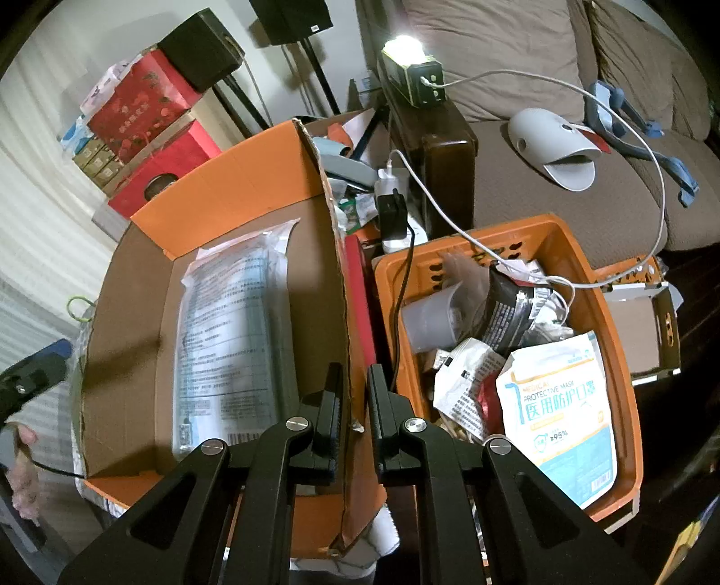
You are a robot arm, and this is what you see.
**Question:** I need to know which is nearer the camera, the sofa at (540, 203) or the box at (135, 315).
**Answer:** The box, I think.

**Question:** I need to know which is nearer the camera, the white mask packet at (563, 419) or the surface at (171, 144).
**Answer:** The white mask packet at (563, 419), I think.

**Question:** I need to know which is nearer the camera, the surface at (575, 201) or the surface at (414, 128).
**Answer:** The surface at (414, 128), I think.

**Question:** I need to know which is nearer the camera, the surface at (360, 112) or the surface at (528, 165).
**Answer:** The surface at (528, 165), I think.

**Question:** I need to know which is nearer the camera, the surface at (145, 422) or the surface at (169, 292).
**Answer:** The surface at (145, 422), I think.

